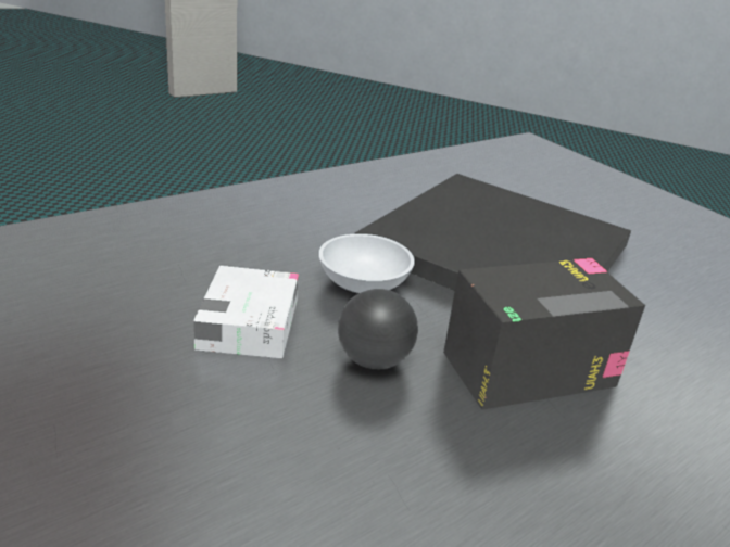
- Work out how far the surface at (653,456) is from the camera's viewpoint.
- Approximately 48.2 cm
- Hey, which is nearer the camera, the box at (492,230) or the ball at (378,329)?
- The ball
- Depth reading at the bowl at (365,262)?
- Approximately 67.5 cm
- Please give distance of the ball at (378,329) from the bowl at (365,262).
- Approximately 17.9 cm
- Say whether the surface at (566,348) is located less than 100 cm from the camera that shot this.
- Yep
- the surface at (503,192) further than 170 cm from cam
- Nope
- camera to the surface at (304,406) distance pls
- Approximately 49.7 cm
- please estimate depth for the surface at (464,188)
- Approximately 82.5 cm
